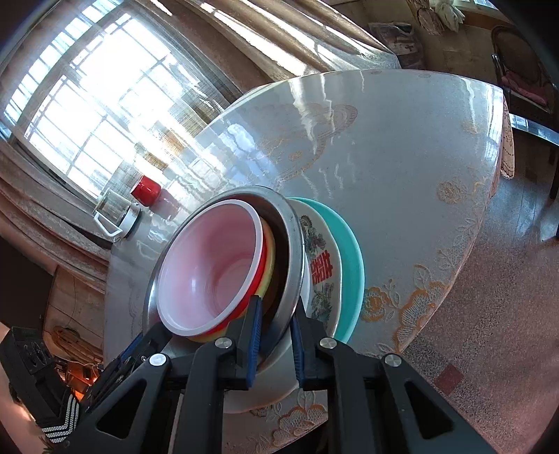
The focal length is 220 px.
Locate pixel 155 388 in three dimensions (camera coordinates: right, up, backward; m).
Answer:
(-0.039, -0.048, -0.050)

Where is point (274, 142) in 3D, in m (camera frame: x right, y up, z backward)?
(-0.001, 0.195, -0.382)

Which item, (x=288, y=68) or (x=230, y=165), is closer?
(x=230, y=165)

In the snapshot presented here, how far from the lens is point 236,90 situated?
0.940 m

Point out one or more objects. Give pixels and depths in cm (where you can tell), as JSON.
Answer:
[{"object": "steel bowl", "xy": [291, 251]}, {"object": "white patterned plate", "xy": [321, 269], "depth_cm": 14.2}, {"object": "teal plate", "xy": [353, 265], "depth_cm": 14.5}]

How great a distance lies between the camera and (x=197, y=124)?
39.75 inches

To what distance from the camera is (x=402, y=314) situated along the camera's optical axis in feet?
0.454

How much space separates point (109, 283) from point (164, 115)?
877mm

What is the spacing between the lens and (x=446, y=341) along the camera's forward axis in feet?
1.910

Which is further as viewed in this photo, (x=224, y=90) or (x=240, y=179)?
(x=224, y=90)

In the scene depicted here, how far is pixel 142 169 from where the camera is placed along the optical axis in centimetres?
98.7

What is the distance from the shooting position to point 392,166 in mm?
213

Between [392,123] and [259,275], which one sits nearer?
[259,275]

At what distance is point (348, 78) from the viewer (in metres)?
0.384

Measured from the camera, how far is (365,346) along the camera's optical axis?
0.144 m

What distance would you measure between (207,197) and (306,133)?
0.230 metres

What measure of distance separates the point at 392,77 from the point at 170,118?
105.3 centimetres

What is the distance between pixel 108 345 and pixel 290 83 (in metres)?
0.953
